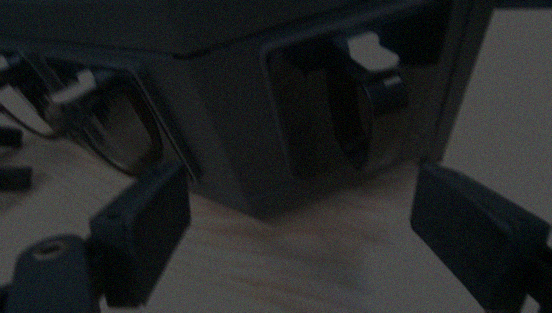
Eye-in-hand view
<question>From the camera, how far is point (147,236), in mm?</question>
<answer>Approx. 70 millimetres</answer>
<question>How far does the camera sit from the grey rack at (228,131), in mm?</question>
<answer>Approx. 132 millimetres</answer>
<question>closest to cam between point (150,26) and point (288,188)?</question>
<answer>Point (150,26)</answer>
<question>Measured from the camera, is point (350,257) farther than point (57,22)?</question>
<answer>Yes</answer>
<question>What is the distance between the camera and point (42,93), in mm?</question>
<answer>Approx. 205 millimetres</answer>
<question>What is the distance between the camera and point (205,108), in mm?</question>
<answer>Approx. 122 millimetres</answer>
